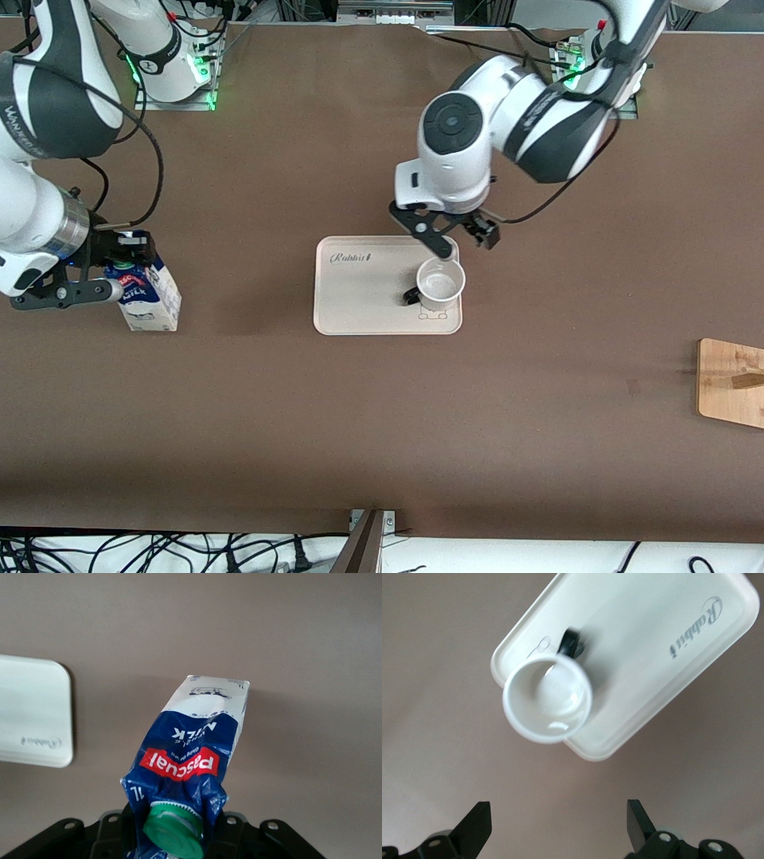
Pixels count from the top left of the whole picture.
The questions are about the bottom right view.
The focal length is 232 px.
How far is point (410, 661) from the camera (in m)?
0.330
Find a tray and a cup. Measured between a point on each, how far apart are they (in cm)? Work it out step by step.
Tray: pixel (651, 662), depth: about 31.5 cm
Cup: pixel (547, 699), depth: about 32.6 cm
Difference in the image plane: about 15.1 cm
Depth difference = 32.6 - 31.5 = 1.1 cm
Straight-line distance = sqrt(difference in the image plane^2 + depth difference^2) = sqrt(15.1^2 + 1.1^2) = 15.1 cm
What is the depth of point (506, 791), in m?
0.383
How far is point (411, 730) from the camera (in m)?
0.359
